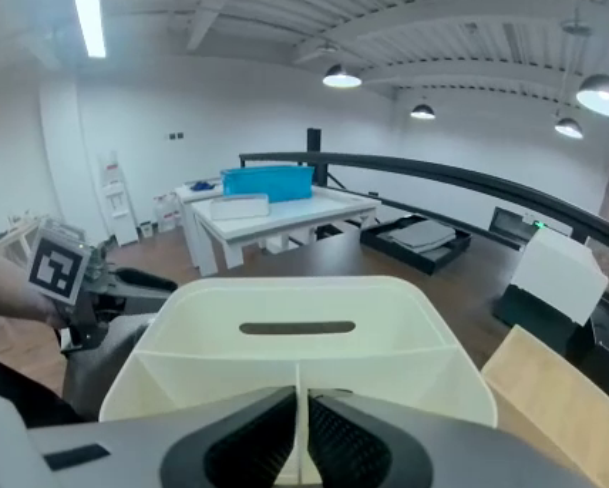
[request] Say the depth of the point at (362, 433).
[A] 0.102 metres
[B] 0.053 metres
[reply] [B] 0.053 metres
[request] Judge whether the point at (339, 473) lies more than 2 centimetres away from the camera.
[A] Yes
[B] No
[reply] [A] Yes
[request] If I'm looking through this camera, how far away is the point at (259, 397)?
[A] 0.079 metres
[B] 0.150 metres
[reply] [A] 0.079 metres
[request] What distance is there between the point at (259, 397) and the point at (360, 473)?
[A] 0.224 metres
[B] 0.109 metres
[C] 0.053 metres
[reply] [C] 0.053 metres
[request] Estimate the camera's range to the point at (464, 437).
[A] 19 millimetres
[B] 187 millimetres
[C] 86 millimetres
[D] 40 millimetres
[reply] [D] 40 millimetres
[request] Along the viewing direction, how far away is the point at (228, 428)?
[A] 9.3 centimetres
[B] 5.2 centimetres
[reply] [B] 5.2 centimetres
